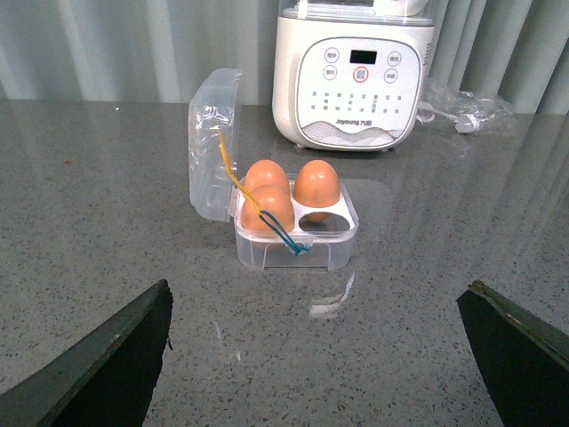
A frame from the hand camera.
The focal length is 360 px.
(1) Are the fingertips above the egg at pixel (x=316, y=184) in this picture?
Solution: No
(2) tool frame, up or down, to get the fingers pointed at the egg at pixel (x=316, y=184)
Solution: down
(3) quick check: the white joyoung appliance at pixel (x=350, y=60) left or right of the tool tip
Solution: right
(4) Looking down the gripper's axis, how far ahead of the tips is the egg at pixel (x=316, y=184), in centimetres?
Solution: 20.5
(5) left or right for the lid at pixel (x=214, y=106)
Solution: left
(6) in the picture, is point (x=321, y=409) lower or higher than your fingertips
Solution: Lower
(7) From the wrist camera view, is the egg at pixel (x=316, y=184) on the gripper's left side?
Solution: No
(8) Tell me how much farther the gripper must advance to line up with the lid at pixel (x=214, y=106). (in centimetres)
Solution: 14.9
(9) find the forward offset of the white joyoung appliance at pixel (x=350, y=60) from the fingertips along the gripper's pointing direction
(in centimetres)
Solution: 37.7
